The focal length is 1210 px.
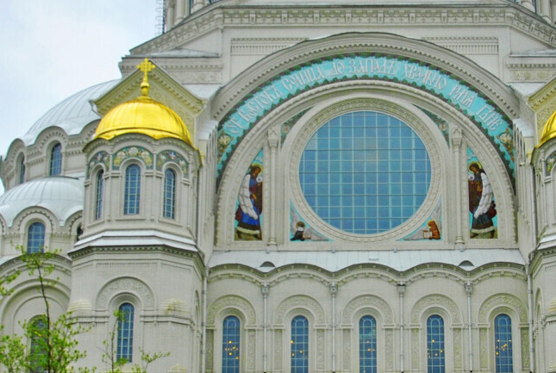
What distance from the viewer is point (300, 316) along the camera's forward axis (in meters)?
36.9

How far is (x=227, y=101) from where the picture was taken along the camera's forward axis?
3994 centimetres

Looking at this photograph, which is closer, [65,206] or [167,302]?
[167,302]

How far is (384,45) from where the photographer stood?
131 ft

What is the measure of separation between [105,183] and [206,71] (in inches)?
260

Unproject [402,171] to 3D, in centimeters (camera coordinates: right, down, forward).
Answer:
(400, -48, 3882)

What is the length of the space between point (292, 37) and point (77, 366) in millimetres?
14041

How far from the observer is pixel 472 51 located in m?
41.0

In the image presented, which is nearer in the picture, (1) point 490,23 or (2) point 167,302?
(2) point 167,302

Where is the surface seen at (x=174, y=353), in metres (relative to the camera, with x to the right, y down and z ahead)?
(-2.91, 4.73, 34.50)

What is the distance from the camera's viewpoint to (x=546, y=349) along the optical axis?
34.2 metres

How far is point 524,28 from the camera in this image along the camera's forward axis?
41.7 metres

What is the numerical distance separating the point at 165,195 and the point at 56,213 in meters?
7.01

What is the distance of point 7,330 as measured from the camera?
38.0 meters

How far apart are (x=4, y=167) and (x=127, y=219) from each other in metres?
16.8

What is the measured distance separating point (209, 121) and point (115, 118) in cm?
346

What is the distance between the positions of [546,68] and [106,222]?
15.4 m

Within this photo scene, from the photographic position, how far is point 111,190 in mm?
36332

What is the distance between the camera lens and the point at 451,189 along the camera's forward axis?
38307mm

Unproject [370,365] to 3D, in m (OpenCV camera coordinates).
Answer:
(2.79, 5.42, 36.47)
